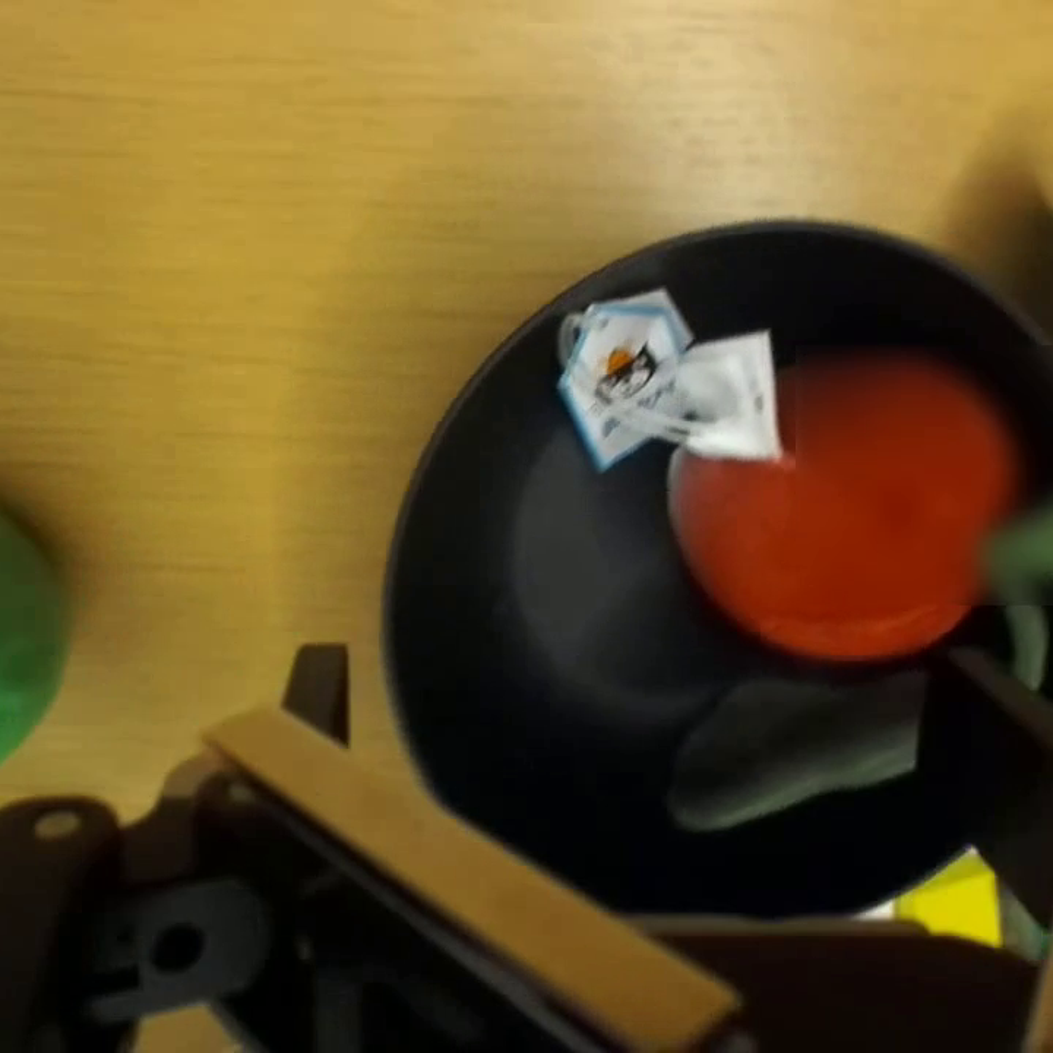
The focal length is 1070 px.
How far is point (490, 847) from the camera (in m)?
0.094
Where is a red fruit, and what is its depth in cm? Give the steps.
Location: (832, 536)
Endpoints: (726, 611), (993, 401)
Span in pixels = sqrt((993 - 726)^2 + (611 - 401)^2) = 340 px
Physical span ≈ 7.6 cm
Depth = focal length * physical span / span in pixels = 1070 * 7.6 / 340 = 23.9 cm
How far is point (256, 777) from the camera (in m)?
0.108
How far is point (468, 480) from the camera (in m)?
0.284
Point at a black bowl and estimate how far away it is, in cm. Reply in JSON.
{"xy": [566, 655], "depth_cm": 31.0}
